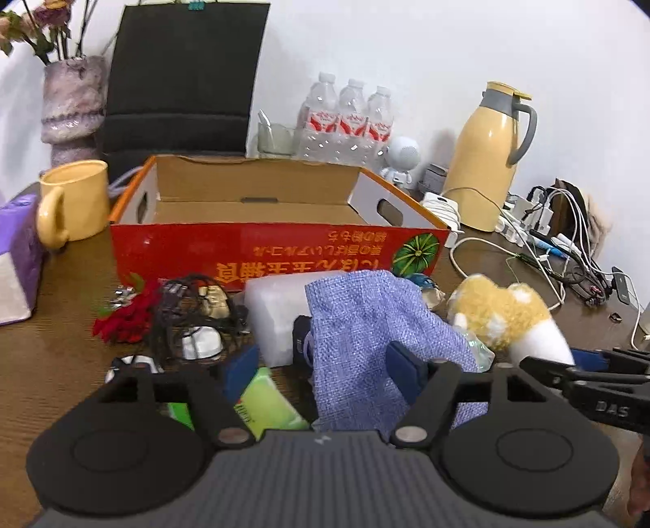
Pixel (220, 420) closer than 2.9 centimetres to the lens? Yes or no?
no
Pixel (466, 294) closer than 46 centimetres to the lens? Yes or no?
yes
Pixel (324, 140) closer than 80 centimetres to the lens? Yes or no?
yes
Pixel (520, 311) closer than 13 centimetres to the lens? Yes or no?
no
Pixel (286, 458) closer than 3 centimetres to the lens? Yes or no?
no
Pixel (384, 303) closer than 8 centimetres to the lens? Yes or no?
no
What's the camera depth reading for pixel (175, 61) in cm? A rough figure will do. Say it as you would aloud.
thirty-four centimetres
